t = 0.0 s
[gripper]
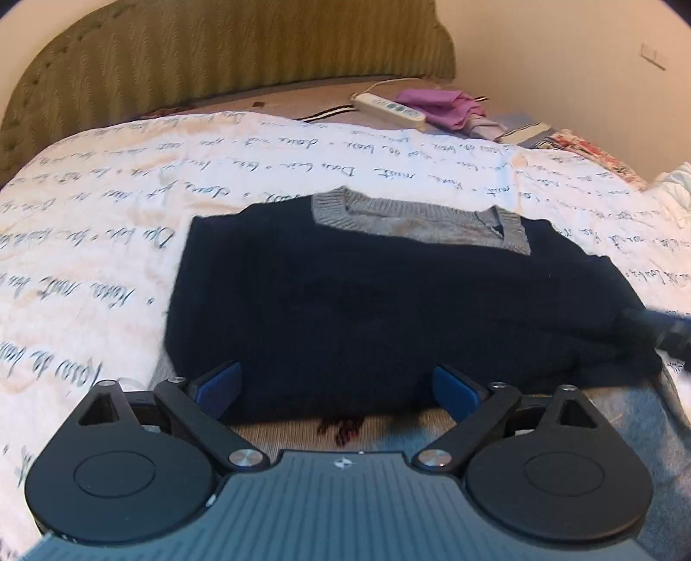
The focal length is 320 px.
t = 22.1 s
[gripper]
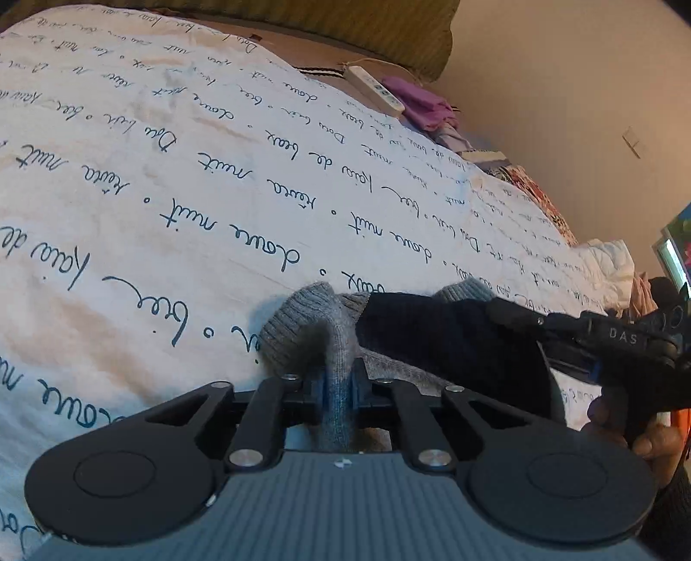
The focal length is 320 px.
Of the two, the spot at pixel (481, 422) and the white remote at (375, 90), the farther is the white remote at (375, 90).
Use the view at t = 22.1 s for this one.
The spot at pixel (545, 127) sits 1.371 m from the camera.
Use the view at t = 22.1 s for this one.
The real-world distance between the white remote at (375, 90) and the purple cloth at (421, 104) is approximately 0.152 m.
